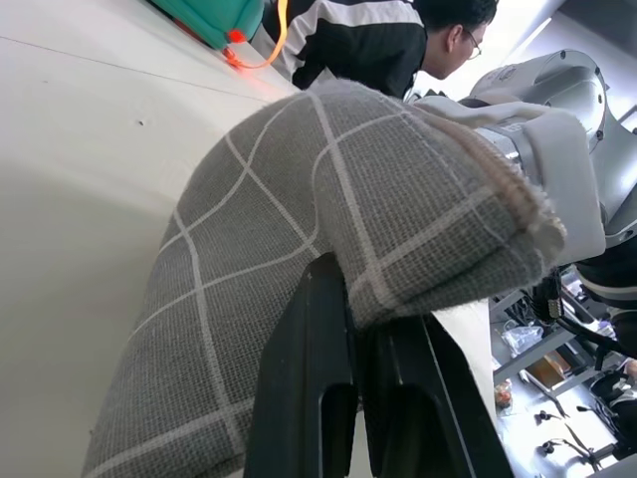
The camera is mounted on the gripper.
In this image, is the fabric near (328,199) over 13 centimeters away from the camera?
no

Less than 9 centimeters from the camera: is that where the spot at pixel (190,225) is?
no

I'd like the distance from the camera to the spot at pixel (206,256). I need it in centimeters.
Roughly 12.4 centimeters.

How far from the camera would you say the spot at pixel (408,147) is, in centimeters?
Around 7.9 centimeters.

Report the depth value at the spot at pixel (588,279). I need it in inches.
Close to 10.3 inches.

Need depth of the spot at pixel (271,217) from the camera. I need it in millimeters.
The depth is 122 millimeters.

